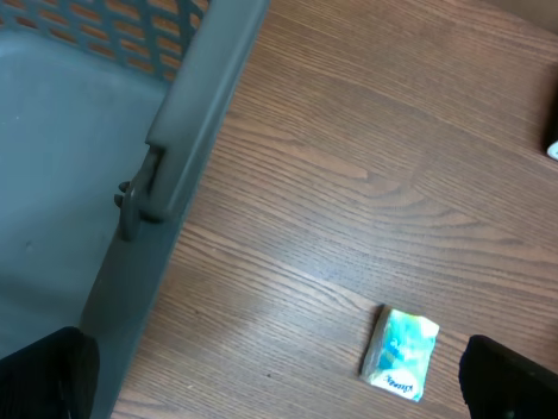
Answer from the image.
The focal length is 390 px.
Jaw opening for the green packet?
5.3 cm
What's the camera depth reading for the green packet?
35.2 cm
